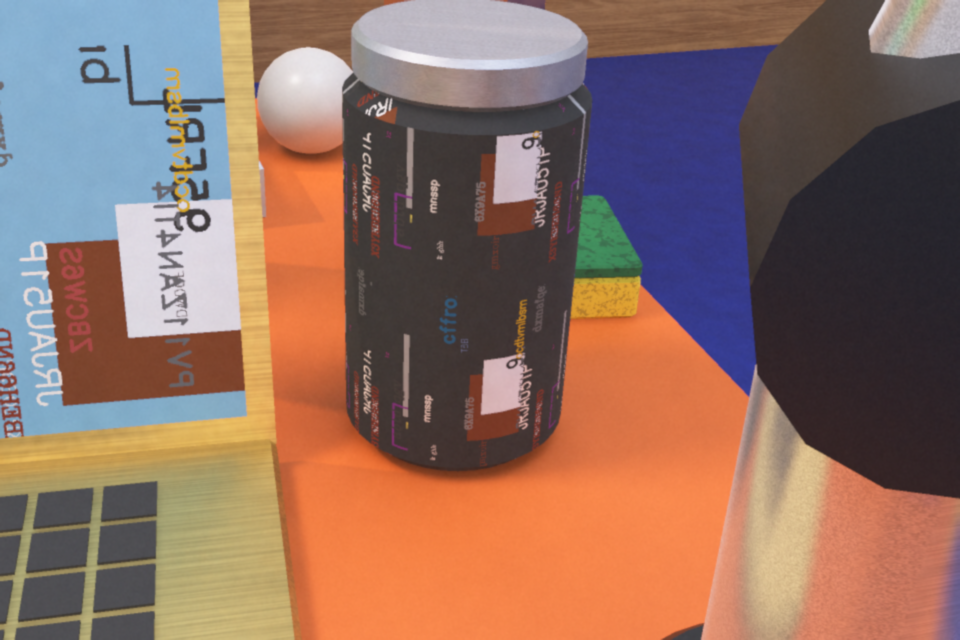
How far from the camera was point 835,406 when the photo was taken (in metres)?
0.167

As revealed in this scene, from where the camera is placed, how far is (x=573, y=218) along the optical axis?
0.356m

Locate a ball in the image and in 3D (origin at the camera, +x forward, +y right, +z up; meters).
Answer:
[304, 100], at (0.591, -0.092, 0.115)

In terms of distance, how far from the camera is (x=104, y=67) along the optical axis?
0.332 meters

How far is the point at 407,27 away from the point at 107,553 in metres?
0.177

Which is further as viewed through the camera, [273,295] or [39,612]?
[273,295]

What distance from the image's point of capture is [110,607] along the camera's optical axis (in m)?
0.305

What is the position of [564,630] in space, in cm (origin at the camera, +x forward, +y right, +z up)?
(32.3, 2.4, -8.9)

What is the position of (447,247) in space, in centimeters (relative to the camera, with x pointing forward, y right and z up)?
(33.7, -1.0, 2.2)

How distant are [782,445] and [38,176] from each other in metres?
0.240

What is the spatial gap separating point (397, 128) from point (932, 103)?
0.650 ft

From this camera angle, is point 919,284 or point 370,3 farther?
point 370,3

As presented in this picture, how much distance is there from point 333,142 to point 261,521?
1.030ft

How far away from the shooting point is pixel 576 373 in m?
0.443

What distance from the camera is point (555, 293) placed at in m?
0.361

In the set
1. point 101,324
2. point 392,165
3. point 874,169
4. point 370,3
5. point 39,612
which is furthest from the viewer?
point 370,3

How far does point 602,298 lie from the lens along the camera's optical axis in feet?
1.559

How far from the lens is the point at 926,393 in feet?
0.536
